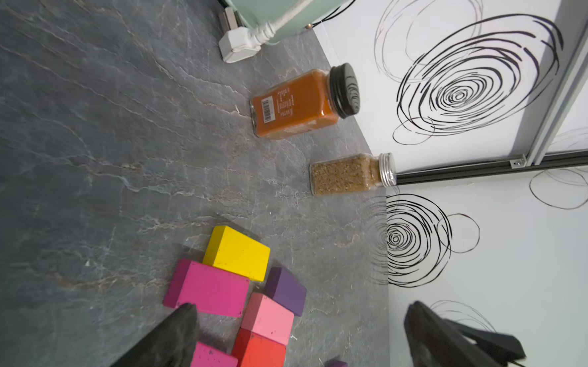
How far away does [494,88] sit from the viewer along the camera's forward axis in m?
0.52

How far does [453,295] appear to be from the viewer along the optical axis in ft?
2.12

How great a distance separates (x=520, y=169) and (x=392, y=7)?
642mm

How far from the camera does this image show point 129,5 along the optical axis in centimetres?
15.1

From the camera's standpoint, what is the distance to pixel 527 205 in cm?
64.1

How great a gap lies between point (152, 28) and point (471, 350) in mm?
235

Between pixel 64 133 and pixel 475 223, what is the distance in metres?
0.91

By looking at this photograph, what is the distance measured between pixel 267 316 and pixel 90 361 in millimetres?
125

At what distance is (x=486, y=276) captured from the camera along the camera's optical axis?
0.63m

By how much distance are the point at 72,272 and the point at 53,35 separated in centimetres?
11.5

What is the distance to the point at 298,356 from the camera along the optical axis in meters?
0.26

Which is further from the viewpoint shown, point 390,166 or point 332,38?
point 332,38

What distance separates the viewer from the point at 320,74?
0.635 ft

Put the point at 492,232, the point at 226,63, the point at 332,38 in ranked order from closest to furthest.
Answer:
the point at 226,63, the point at 332,38, the point at 492,232

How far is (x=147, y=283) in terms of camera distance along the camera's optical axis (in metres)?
0.14

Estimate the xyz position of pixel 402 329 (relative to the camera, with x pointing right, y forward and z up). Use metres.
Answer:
(0.335, 0.672, -0.423)

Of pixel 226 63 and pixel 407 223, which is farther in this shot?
pixel 407 223

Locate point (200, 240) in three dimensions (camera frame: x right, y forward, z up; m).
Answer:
(-0.073, 0.176, -0.042)

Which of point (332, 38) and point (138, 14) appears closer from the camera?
point (138, 14)

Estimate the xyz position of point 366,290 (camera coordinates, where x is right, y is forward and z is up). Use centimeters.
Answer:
(16.5, 50.2, -22.9)

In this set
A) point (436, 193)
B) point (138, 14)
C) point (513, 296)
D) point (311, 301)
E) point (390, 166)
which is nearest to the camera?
point (138, 14)

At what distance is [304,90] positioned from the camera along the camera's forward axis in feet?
0.65

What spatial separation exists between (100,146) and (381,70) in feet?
1.79
